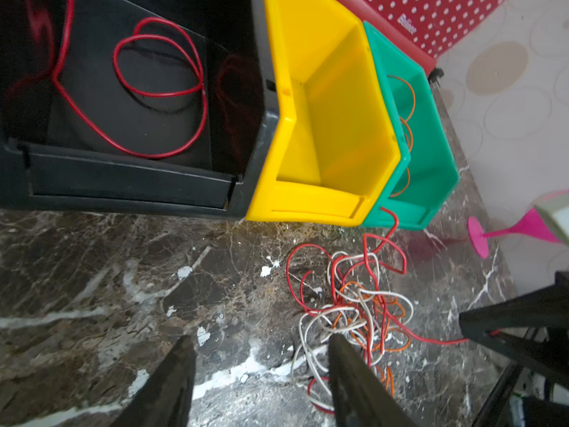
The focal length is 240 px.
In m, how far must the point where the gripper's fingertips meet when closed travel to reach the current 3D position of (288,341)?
0.10

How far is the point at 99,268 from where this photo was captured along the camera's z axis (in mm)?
124

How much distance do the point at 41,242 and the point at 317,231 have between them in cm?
20.2

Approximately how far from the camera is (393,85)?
314 mm

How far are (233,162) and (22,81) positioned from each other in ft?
0.33

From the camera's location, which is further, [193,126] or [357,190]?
[357,190]

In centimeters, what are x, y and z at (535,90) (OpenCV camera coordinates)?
(53.1, -24.6, 56.9)

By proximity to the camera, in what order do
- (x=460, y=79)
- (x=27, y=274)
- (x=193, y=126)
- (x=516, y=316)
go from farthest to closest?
(x=460, y=79)
(x=516, y=316)
(x=193, y=126)
(x=27, y=274)

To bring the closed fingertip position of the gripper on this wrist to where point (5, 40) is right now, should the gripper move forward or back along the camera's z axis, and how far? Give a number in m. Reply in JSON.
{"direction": "back", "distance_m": 0.020}

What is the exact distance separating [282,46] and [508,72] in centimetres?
70.6

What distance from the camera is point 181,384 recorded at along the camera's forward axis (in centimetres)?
7.7

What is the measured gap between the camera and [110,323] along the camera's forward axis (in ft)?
0.40

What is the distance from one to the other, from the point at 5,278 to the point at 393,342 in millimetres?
308

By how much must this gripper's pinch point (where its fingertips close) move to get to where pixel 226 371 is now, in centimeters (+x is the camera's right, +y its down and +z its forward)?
(-2.8, 4.5, 5.7)

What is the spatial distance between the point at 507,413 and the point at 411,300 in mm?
215

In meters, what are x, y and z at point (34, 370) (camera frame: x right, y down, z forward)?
(-0.116, 0.068, 0.099)

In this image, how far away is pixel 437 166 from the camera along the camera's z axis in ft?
0.94

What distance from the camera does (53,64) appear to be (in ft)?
0.42

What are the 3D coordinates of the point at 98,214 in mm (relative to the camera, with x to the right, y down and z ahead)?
(-109, 0, 130)

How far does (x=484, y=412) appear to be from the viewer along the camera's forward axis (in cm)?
33.0

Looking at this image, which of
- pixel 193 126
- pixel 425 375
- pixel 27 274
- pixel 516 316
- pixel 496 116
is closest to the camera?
pixel 27 274

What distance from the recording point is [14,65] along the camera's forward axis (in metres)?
0.08

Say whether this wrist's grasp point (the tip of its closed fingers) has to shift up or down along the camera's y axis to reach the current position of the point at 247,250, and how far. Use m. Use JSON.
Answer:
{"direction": "up", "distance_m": 0.023}

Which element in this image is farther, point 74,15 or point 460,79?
point 460,79

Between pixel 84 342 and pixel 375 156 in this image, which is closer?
pixel 84 342

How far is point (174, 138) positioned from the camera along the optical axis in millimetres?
168

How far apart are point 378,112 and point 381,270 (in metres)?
0.16
